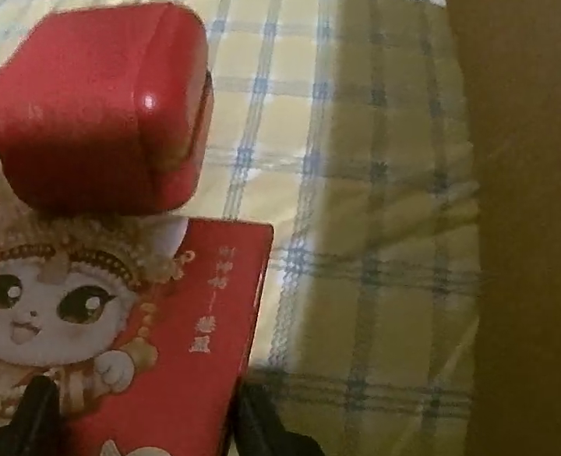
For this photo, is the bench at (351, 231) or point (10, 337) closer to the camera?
Point (10, 337)
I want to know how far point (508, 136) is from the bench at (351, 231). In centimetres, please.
7.6 centimetres
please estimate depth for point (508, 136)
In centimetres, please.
17.2 centimetres
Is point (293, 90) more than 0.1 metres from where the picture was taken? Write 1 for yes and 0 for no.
1
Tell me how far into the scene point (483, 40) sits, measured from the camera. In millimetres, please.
205 millimetres
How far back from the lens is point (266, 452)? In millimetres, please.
87 millimetres
